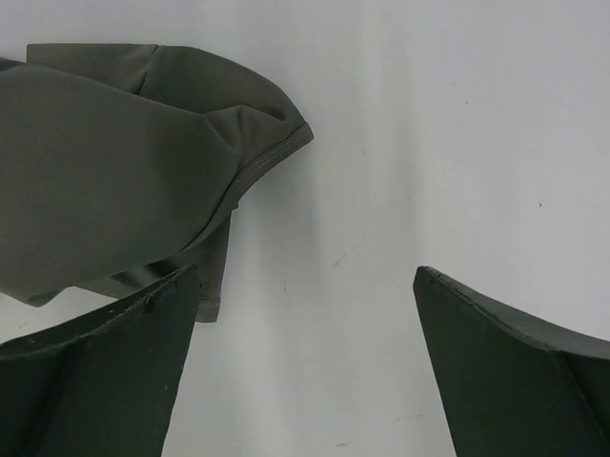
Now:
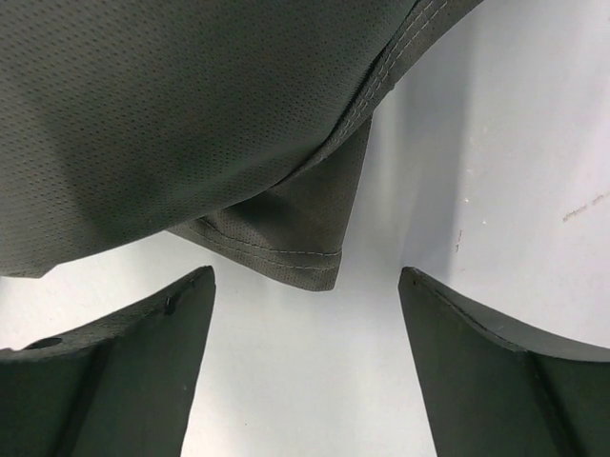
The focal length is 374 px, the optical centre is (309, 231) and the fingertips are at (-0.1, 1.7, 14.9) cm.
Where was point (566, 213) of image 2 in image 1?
[333, 264]
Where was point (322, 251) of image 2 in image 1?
[208, 296]
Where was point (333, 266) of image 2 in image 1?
[216, 305]
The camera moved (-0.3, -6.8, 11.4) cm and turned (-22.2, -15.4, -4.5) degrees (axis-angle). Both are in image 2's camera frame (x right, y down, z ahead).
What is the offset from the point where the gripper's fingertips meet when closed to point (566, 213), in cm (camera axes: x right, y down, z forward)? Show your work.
In image 1: (333, 264)
Lens distortion: small
Corrected for the turn = (333, 264) rotated by (22.2, 15.4, 4.5) degrees = (446, 119)
Parallax in x = 446 - 566 = -120 px
Pixels from centre = 446 - 309 = 137 px
Depth = (focal length * move right - pixels from centre * move ahead) / parallax = (374 * (-0.3) - 137 * 11.4) / (-120) = (-112.2 - 1561.8) / (-120) = -1674 / (-120) = 13.9 cm
Right of the camera: about 9.7 cm
Down from the camera: about -0.7 cm
From the fingertips = (right, down, depth) - fingertips = (9.7, -0.7, 13.9) - (-0.1, 1.7, 14.9) = (9.8, -2.4, -1.0) cm
Between the fingers? no
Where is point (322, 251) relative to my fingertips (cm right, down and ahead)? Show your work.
In image 1: (208, 296)
Lens distortion: small
Corrected for the turn = (208, 296) rotated by (22.2, 15.4, 4.5) degrees = (313, 145)
Parallax in y = 145 - 251 = -106 px
Pixels from centre = 145 - 231 = -86 px
Depth = (focal length * move down - pixels from centre * move ahead) / parallax = (374 * (-6.8) - (-86) * 11.4) / (-106) = (-2543.2 - (-980.4)) / (-106) = -1562.8 / (-106) = 14.7 cm
Right of the camera = (x - centre x) * depth / focal length = (322 - 309) * 14.7 / 374 = 0.5 cm
Down from the camera = (y - centre y) * depth / focal length = (251 - 231) * 14.7 / 374 = 0.8 cm
From the fingertips = (right, down, depth) - fingertips = (0.5, 0.8, 14.7) - (-0.1, 1.7, 14.9) = (0.6, -0.9, -0.2) cm
Between the fingers? maybe
